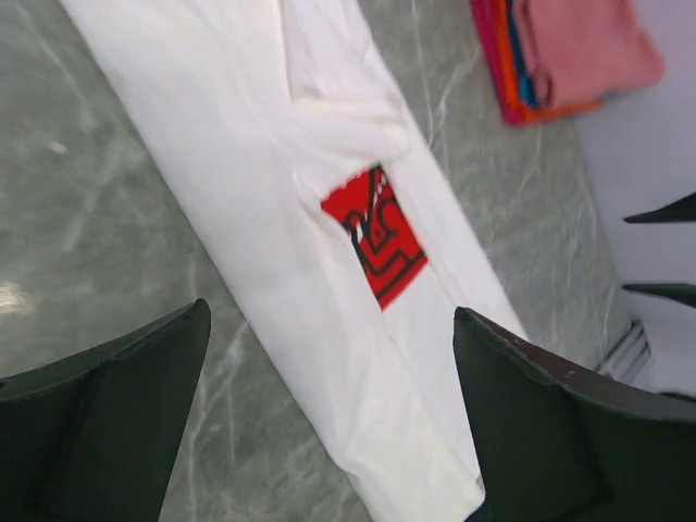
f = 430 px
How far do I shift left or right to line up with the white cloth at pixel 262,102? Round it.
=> It's 7cm left.
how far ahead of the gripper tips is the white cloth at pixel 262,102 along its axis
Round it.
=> Around 25cm forward.
